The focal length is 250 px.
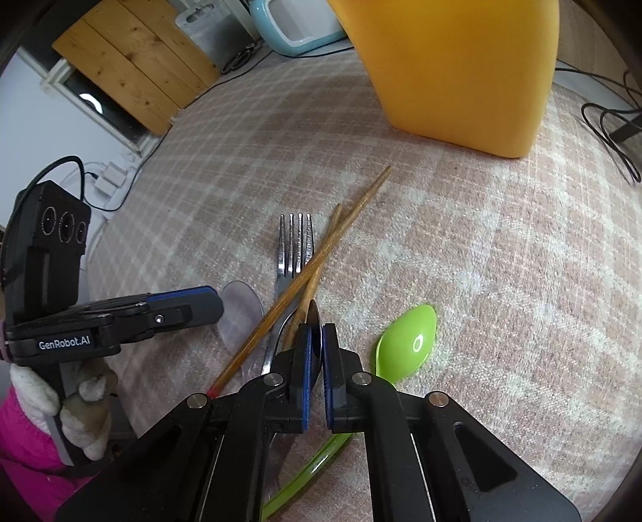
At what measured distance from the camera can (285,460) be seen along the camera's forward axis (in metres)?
0.108

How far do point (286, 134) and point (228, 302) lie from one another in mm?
159

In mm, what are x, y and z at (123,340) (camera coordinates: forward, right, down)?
(90, -95, 36)

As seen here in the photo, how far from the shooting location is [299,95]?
0.232 metres

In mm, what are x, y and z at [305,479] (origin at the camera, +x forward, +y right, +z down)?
(95, -6, 113)

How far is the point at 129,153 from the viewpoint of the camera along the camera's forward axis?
399 mm

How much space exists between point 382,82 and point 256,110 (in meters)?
0.200

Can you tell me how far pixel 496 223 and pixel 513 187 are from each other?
0.103 ft

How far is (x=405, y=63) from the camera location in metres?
0.093

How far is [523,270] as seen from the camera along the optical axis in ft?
0.308

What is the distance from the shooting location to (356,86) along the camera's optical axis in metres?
0.199

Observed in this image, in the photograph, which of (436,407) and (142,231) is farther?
(142,231)

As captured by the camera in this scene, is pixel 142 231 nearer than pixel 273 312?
No

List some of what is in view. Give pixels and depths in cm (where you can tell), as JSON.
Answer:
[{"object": "metal spoon", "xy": [314, 321]}, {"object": "metal fork", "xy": [295, 245], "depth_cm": 15.1}, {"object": "pale blue appliance", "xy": [289, 24]}, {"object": "green plastic spoon", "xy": [409, 341], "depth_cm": 10.1}, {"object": "orange-yellow holder cup", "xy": [461, 68]}, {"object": "clear plastic spoon", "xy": [240, 317]}]

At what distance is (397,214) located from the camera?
0.135 meters

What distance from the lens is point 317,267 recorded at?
0.140 m

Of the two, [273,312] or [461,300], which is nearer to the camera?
[461,300]

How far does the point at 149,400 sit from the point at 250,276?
0.535 ft
